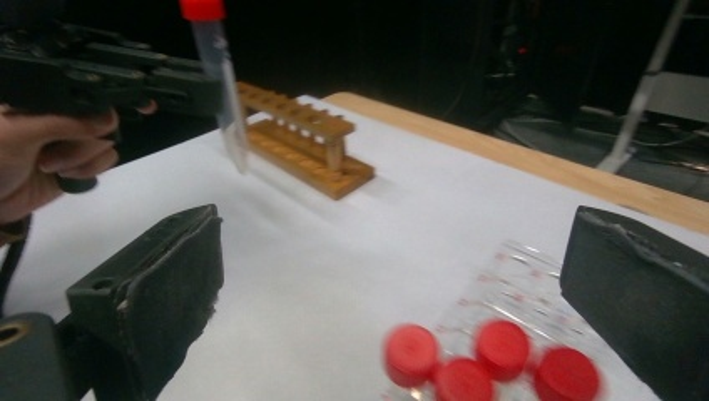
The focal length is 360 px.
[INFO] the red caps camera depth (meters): 0.13
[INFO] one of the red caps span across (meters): 0.02
